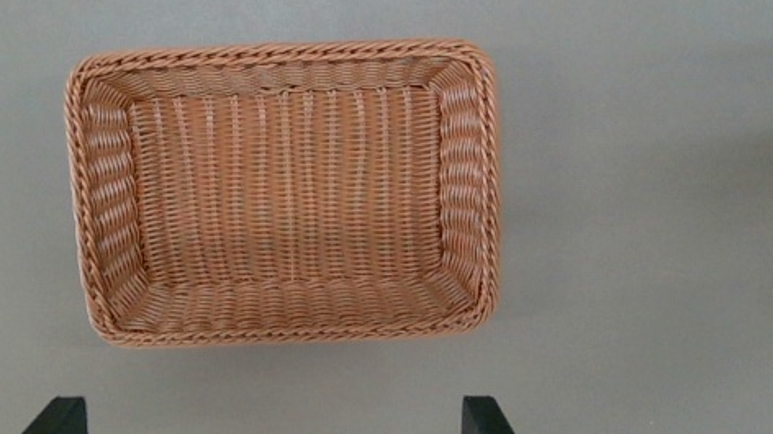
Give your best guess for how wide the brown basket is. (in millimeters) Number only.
241

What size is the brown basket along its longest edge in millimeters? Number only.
341

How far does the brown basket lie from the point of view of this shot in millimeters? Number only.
571

